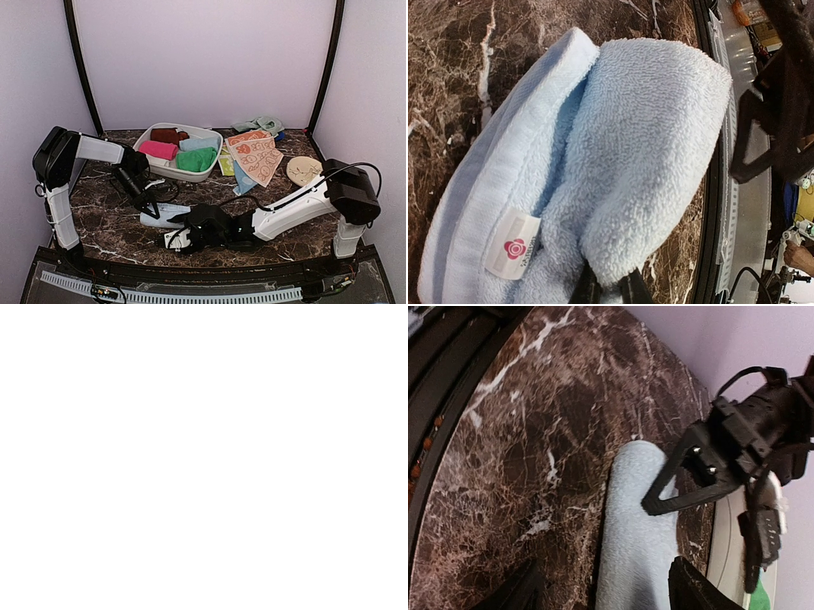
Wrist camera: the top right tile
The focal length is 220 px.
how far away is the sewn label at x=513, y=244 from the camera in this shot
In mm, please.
76 mm
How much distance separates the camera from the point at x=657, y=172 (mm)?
76 mm
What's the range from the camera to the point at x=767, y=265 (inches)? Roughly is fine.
20 in
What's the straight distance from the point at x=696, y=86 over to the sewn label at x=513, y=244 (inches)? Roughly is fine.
4 in
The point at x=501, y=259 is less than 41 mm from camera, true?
No
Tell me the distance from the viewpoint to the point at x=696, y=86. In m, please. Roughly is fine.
0.08 m
